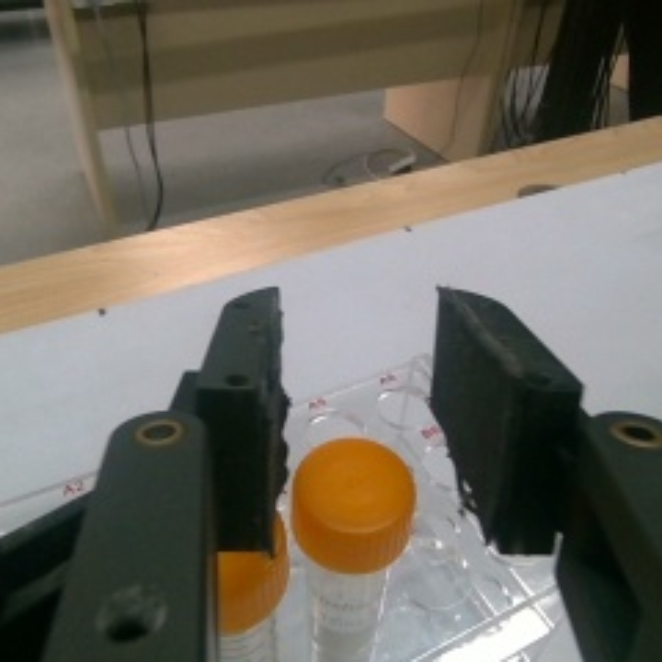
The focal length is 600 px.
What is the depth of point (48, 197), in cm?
185.5
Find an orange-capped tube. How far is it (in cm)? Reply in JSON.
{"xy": [351, 514], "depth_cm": 9.0}
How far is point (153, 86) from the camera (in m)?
1.377
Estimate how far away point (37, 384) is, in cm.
28.5
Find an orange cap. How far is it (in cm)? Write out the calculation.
Location: (351, 478)
Endpoints: (354, 439), (354, 572)
Span in pixels = 572 - 439 = 133 px
Real span: about 1.9 cm
Depth = focal length * real span / span in pixels = 600 * 1.9 / 133 = 8.6 cm
